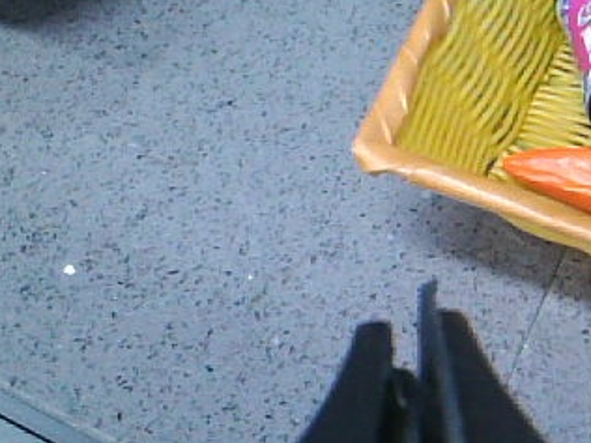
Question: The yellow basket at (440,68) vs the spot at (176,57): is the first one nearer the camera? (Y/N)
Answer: Y.

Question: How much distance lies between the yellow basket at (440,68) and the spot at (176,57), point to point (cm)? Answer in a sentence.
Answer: A straight line from the yellow basket at (440,68) to the spot at (176,57) would be 14.9 centimeters long.

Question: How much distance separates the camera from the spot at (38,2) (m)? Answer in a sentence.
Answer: The spot at (38,2) lies at roughly 0.473 meters from the camera.

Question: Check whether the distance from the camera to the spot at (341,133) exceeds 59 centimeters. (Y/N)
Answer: N.

